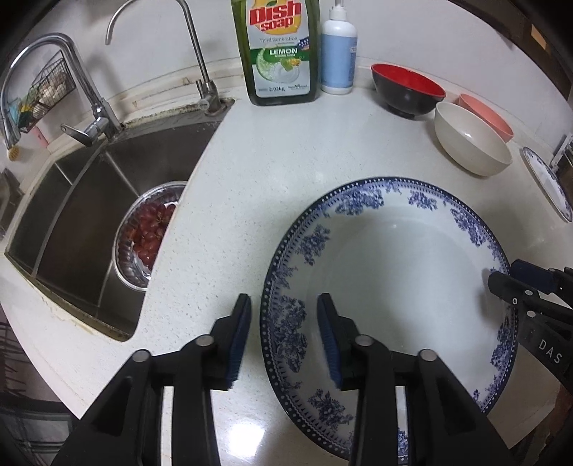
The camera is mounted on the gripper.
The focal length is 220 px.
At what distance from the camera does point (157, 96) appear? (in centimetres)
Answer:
32.9 cm
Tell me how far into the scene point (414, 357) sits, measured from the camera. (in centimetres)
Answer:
6.9 cm
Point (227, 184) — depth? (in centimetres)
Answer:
19.7 cm
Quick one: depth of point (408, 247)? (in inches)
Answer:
5.7 in
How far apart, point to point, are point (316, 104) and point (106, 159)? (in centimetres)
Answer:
44.3 cm
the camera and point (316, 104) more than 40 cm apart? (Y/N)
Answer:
N
